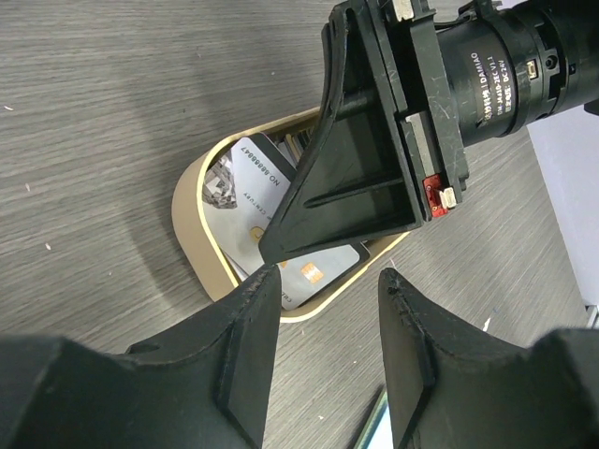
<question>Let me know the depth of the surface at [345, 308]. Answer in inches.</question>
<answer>Around 11.3 in.</answer>
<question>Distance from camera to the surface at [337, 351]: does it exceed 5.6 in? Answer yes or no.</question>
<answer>yes</answer>
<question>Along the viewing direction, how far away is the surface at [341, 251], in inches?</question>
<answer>8.8 in from the camera.</answer>
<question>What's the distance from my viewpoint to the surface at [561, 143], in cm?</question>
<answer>54.4 cm or so.</answer>
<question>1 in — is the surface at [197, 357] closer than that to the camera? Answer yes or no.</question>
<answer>no</answer>
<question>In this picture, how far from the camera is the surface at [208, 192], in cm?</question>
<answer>Estimated at 20.7 cm.</answer>
